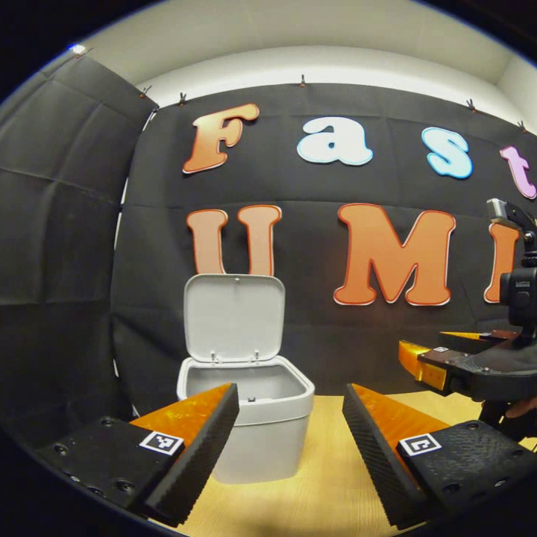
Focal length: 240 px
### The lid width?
Probably around 21.8 cm.

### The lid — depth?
Around 49.4 cm.

